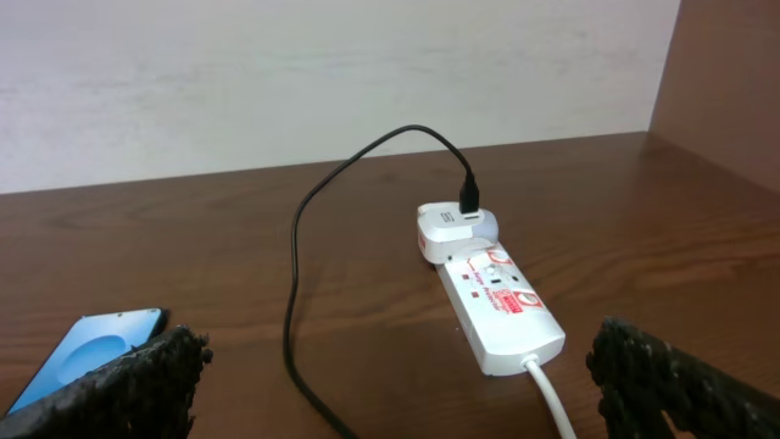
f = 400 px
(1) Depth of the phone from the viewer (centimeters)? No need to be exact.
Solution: It's 31 cm away.
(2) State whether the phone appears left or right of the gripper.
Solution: Left.
